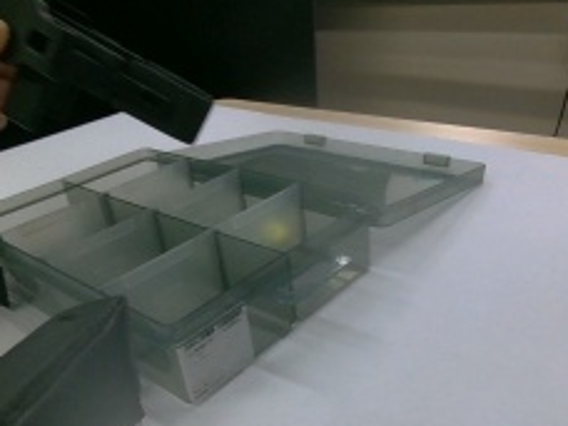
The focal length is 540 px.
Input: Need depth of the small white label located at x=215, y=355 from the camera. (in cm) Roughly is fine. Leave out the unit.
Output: 21
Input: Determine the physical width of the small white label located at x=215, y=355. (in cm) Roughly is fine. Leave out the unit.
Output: 3
